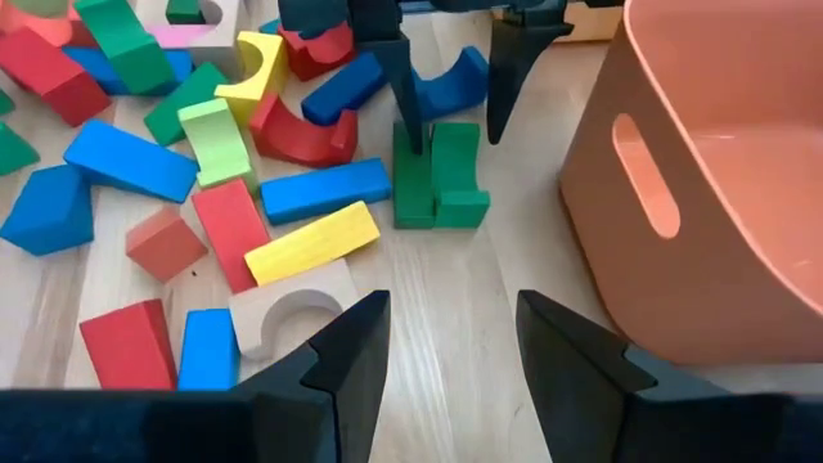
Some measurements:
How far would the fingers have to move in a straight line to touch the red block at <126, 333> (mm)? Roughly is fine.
177 millimetres.
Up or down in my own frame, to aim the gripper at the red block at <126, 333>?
Down.
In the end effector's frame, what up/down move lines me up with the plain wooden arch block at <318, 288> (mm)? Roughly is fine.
Down by 44 millimetres.
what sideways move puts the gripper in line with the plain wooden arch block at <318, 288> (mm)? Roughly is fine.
Left by 59 millimetres.
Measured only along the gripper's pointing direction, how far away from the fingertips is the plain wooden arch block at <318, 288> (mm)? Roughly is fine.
89 millimetres.
